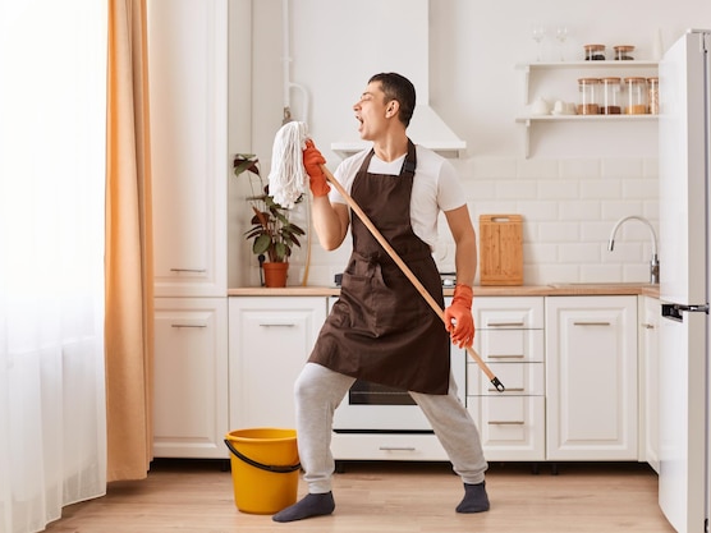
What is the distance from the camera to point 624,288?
414 centimetres

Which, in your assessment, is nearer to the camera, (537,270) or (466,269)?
(466,269)

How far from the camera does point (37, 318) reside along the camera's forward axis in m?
3.19

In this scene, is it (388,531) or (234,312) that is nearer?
(388,531)

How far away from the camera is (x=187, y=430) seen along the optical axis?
13.8ft

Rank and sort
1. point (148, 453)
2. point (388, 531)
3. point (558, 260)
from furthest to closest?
point (558, 260) > point (148, 453) > point (388, 531)

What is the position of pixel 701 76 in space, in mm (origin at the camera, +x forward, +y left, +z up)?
(2896, -1035, 570)

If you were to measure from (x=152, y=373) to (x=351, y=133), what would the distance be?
5.05 ft

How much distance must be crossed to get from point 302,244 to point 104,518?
1788mm

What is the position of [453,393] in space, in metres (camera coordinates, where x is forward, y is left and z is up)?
(3.47, -0.35, -0.45)

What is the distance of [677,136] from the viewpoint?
304 centimetres

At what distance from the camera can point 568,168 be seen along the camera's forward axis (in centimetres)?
474

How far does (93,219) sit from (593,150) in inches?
96.3

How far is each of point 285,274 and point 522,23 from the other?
1704 mm

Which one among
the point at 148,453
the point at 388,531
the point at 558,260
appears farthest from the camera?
the point at 558,260

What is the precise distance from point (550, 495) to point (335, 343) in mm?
1122

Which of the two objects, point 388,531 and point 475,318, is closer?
point 388,531

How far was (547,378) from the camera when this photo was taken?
4130 mm

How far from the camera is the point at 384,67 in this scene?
4.66 meters

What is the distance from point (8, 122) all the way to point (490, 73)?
2545 millimetres

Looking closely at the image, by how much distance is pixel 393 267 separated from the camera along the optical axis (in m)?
3.40

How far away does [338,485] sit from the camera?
399 cm

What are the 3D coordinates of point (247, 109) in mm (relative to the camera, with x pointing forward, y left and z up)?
(4706, 521, 758)
